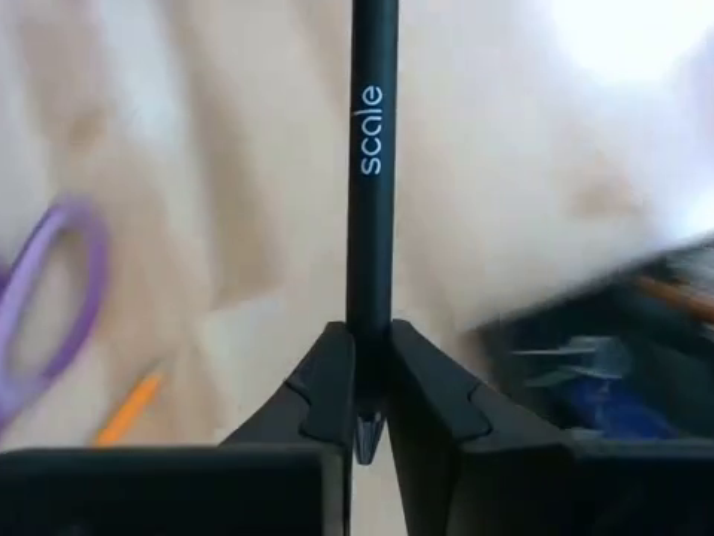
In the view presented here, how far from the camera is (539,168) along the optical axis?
0.761ft

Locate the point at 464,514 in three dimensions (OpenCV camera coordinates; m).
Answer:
(0.013, 0.029, 0.058)

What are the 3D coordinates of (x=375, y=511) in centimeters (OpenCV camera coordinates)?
(0.7, 9.5, 19.0)

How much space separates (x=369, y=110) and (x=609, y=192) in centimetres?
17.8

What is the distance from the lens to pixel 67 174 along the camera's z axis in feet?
0.669

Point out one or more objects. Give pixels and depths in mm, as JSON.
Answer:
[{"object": "thin black pen", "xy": [369, 224], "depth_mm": 100}]

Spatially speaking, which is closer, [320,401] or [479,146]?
[320,401]

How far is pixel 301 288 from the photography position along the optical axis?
20.6 centimetres

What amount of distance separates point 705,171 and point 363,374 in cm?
23.4

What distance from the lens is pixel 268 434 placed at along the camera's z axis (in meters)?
0.060

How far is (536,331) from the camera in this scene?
199mm

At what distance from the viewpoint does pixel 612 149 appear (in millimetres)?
239

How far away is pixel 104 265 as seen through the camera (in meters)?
0.197

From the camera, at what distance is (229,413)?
0.191 metres

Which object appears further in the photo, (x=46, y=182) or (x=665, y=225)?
(x=665, y=225)

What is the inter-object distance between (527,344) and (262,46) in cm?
18.0

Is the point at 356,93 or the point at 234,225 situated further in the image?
the point at 234,225

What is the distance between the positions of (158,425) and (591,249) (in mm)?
202
